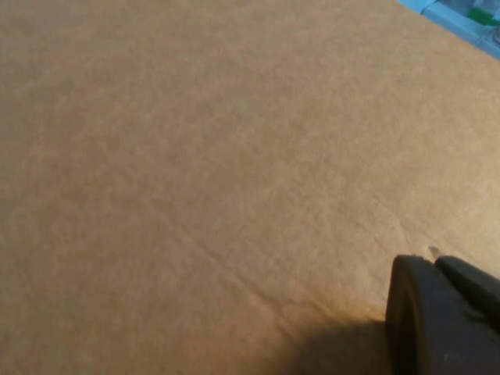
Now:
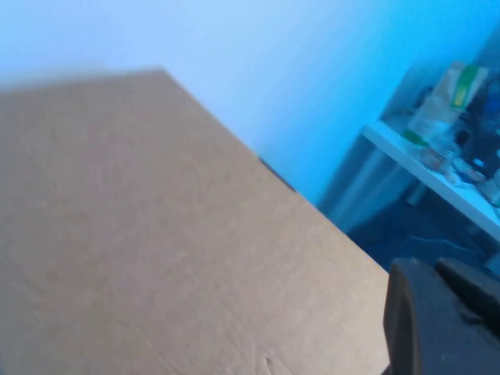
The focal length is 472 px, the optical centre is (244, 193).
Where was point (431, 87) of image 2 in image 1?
out of view
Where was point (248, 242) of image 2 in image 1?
[463, 116]
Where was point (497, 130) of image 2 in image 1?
out of view
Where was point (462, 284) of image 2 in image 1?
on the gripper
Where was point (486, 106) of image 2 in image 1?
out of view
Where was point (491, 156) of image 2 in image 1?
out of view
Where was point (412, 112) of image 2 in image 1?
out of view
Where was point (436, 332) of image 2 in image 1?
on the gripper
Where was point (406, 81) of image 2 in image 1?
out of view
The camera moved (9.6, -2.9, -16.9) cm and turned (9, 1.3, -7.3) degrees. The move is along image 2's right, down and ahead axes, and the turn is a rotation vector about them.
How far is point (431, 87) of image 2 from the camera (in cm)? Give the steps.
Same point in image 1: out of view, so can't triangulate
Depth: about 121.9 cm
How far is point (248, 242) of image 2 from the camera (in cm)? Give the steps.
Same point in image 1: (463, 116)
Lens distortion: small
With the camera's turn undone = (463, 116) rotated by (-9, -1.3, 7.3) degrees = (452, 218)
Disparity in x = 452 - 248 = 204 px
Pixels from centre = 452 - 244 = 208 px
Depth = (focal length * move right - pixels from centre * move ahead) / disparity = (472 * 9.6 - 208 * (-16.9)) / 204 = (4531.2 - (-3515.2)) / 204 = 8046.4 / 204 = 39.4 cm
